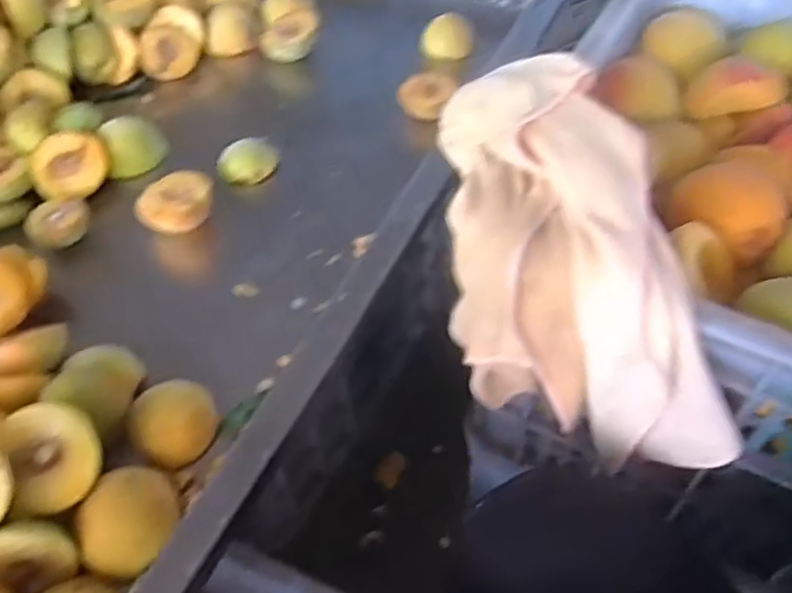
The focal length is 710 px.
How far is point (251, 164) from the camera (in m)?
0.653
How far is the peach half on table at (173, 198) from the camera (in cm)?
62.5
